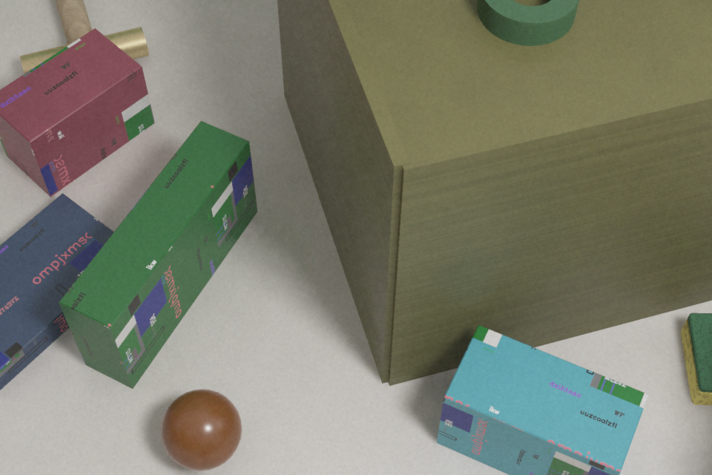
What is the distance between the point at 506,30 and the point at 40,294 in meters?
0.416

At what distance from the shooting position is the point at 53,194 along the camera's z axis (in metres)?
0.927

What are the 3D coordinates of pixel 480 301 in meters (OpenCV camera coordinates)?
(0.086, 0.044, 0.764)

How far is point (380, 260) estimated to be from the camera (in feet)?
2.365

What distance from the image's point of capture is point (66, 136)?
89.5 centimetres

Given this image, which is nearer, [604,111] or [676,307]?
[604,111]

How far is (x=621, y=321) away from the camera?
33.80 inches

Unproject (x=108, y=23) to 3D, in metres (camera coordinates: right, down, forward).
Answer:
(-0.232, -0.201, 1.041)

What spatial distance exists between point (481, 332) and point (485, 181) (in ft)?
0.526

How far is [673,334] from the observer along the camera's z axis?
858 mm

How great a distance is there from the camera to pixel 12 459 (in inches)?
31.44

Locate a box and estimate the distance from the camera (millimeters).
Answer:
(162, 254), 784 millimeters

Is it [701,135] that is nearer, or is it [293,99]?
[701,135]

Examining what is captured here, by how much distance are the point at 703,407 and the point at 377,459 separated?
0.246 m

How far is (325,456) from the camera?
31.53 inches

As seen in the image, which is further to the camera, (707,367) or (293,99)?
(293,99)

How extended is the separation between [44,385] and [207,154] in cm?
21.2

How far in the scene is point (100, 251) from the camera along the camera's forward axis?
78.5 cm
